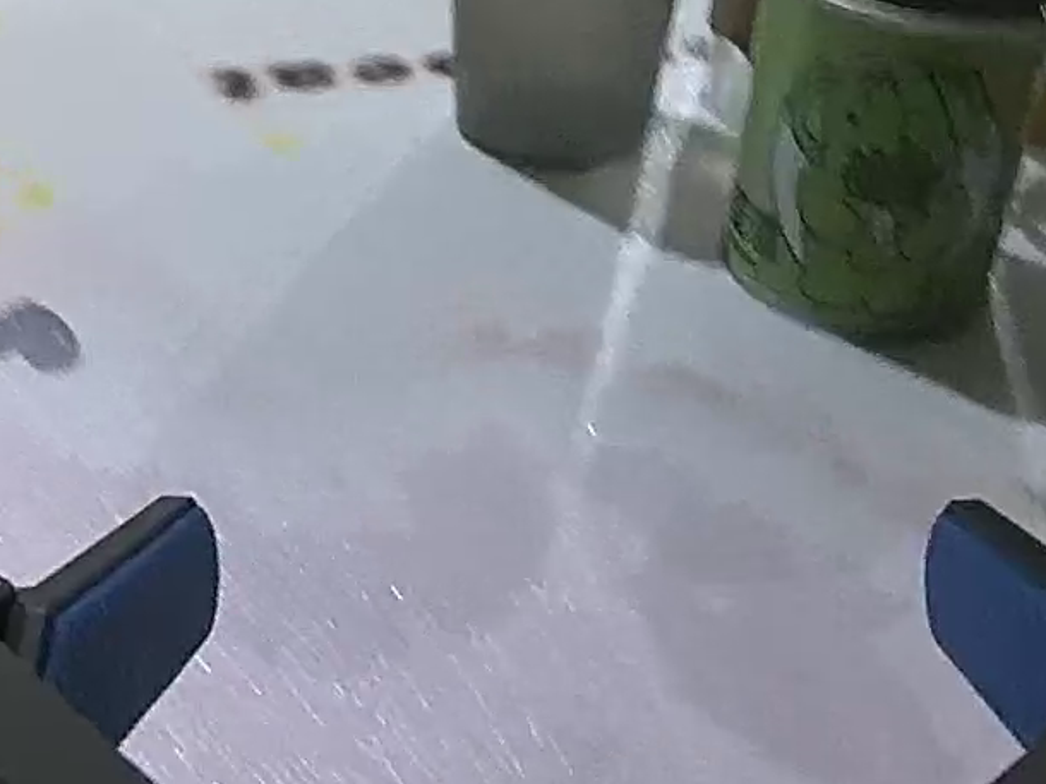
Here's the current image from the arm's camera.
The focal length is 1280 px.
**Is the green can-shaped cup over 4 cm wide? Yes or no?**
yes

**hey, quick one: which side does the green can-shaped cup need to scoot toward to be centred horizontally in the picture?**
left

